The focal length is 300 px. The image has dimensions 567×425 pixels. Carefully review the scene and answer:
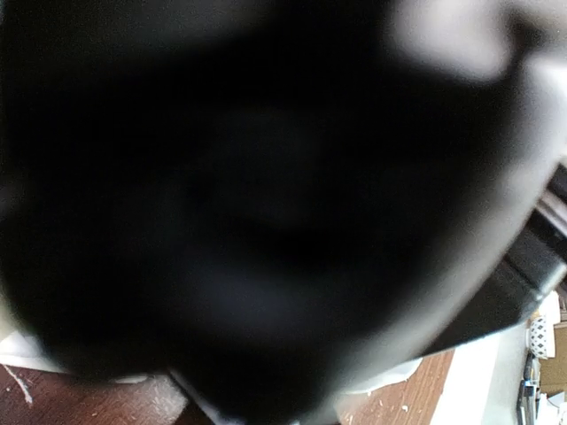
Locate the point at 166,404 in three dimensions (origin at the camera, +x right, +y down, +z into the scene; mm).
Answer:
(-44, 64, 85)

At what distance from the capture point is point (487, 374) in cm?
29.2

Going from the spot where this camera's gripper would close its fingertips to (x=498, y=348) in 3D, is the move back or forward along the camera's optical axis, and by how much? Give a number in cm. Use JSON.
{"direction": "forward", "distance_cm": 24.8}

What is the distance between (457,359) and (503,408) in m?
0.287

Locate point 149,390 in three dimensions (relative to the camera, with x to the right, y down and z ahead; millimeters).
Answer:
(-49, 58, 83)

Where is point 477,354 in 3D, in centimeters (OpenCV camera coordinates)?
(21.5, 15.4, 27.5)

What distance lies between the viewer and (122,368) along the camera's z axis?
8.0 centimetres

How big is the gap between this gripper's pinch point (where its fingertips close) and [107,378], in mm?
64

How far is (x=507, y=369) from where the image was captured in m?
0.376

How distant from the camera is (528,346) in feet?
1.725

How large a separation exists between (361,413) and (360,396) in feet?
0.037

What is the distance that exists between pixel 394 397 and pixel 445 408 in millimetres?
96

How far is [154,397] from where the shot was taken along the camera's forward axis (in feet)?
0.272

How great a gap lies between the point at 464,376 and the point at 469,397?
3.3cm

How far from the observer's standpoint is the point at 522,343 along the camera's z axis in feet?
1.628

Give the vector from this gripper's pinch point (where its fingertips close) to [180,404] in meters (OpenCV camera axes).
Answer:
(-0.041, 0.013, -0.006)

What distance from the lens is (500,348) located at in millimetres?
350

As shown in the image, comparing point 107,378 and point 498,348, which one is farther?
point 498,348

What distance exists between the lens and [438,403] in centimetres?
19.9

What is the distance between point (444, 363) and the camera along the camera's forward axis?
0.217 metres

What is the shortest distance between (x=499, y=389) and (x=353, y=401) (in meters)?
0.372
